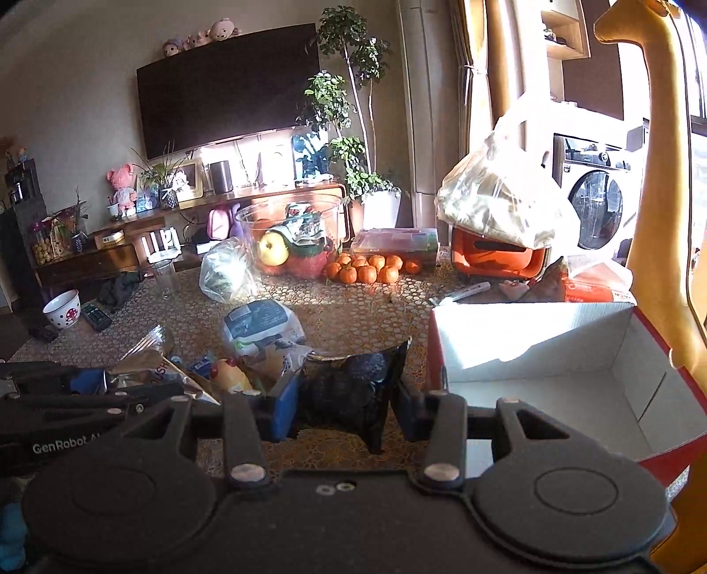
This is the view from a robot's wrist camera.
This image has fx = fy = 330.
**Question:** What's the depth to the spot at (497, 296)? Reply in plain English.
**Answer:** Depth: 0.56 m.

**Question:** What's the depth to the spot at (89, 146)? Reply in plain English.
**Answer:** Depth: 1.67 m.

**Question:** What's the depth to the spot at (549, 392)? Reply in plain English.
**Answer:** Depth: 0.34 m.

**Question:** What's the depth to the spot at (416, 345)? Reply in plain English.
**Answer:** Depth: 0.47 m.

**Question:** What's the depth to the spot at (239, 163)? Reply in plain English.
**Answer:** Depth: 1.94 m.

